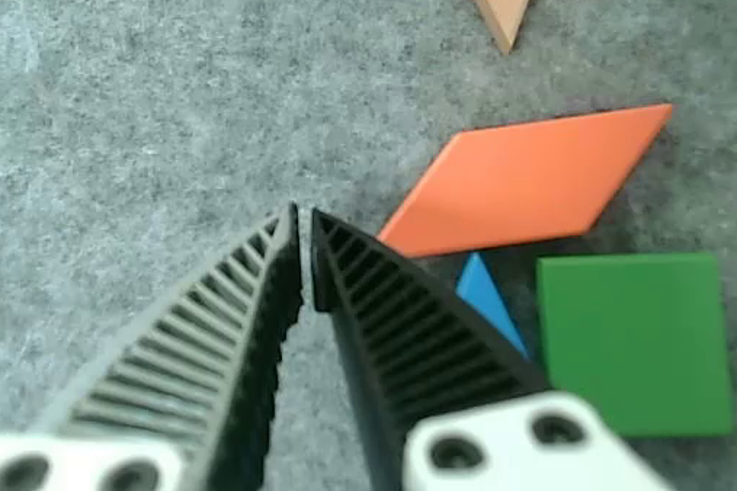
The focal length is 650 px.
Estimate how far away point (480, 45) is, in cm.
15.5
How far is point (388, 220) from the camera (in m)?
0.148
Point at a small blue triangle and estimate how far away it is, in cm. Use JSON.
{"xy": [477, 288], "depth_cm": 13.1}
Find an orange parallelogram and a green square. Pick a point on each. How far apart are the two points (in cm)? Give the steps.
Orange parallelogram: pixel (525, 182), depth ≈ 13.4 cm
Green square: pixel (633, 324), depth ≈ 13.4 cm
Gap in the image plane ≈ 3.6 cm
Depth gap = 13.4 - 13.4 = 0.0 cm
Distance = sqrt(gap in the image plane^2 + depth gap^2) = sqrt(3.6^2 + 0.0^2) = 3.6 cm
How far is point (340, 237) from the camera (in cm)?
12.1
